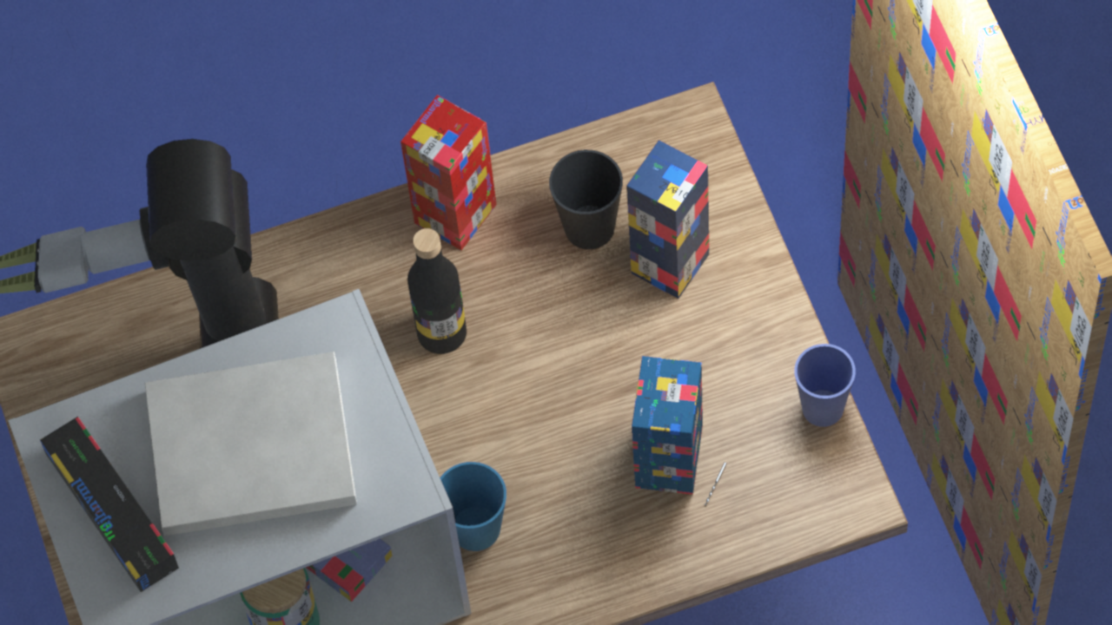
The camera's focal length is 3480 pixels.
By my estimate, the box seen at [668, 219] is 399 centimeters from the camera.
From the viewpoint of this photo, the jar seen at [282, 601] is 385 centimeters away.
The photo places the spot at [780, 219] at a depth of 498 centimeters.
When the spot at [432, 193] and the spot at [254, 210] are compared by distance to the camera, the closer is the spot at [432, 193].
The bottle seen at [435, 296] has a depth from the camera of 401 centimeters.
